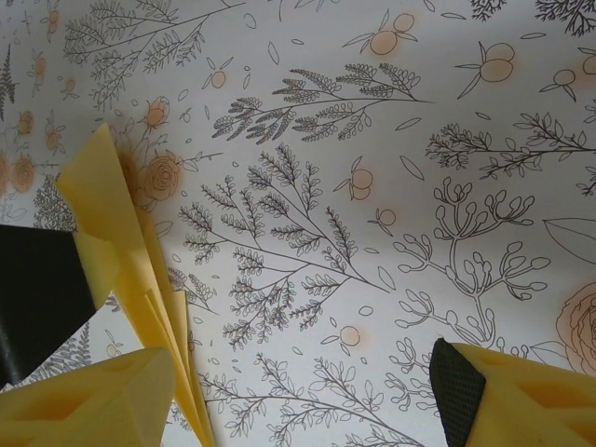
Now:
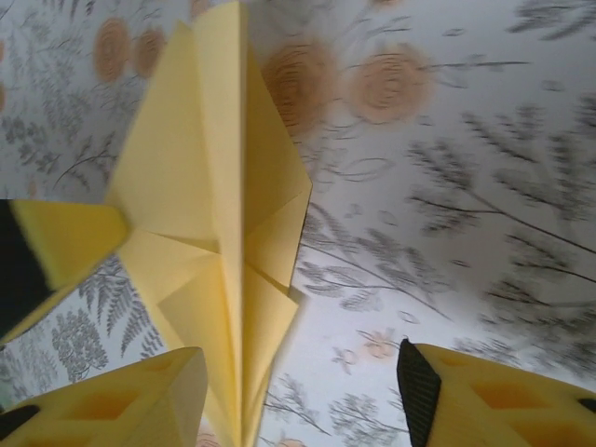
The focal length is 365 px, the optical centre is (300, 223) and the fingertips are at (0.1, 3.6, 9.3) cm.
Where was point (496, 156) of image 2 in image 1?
[218, 208]
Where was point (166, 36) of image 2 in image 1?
[33, 161]
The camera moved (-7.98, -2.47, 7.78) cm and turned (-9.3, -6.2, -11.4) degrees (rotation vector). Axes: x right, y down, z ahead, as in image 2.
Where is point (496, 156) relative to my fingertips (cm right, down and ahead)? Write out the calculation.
Match in image 1: (218, 208)
Lens distortion: small
Without the rotation = (218, 208) rotated by (9.3, 6.2, 11.4) degrees = (268, 137)
Shift in x = 268 − 496 = -228 px
Pixels from centre = 268 − 300 = -32 px
Depth = (focal length × move right − pixels from centre × move ahead) ÷ shift = (365 × (-7.98) − (-32) × 7.78) ÷ (-228) = (-2912.7 − (-248.96)) ÷ (-228) = -2663.74 ÷ (-228) = 11.7 cm
Right of the camera = (x − centre x) × depth ÷ focal length = (496 − 300) × 11.7 ÷ 365 = 6.3 cm
Down from the camera = (y − centre y) × depth ÷ focal length = (156 − 223) × 11.7 ÷ 365 = -2.1 cm
From the fingertips = (right, down, depth) − fingertips = (6.3, -2.1, 11.7) − (0.1, 3.6, 9.3) = (6.2, -5.7, 2.4) cm
Between the fingers? no
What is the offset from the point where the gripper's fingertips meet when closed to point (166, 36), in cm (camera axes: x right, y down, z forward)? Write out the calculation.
Match in image 1: (33, 161)
Lens distortion: small
Without the rotation = (33, 161) rotated by (9.3, 6.2, 11.4) degrees = (100, 57)
Shift in x = 100 − 166 = -66 px
Pixels from centre = 100 − 300 = -200 px
Depth = (focal length × move right − pixels from centre × move ahead) ÷ shift = (365 × (-7.98) − (-200) × 7.78) ÷ (-66) = (-2912.7 − (-1556)) ÷ (-66) = -1356.7 ÷ (-66) = 20.6 cm
Right of the camera ≈ -7.7 cm
Down from the camera ≈ -10.7 cm
From the fingertips = (right, down, depth) − fingertips = (-7.7, -10.7, 20.6) − (0.1, 3.6, 9.3) = (-7.8, -14.3, 11.3) cm
Between the fingers? no
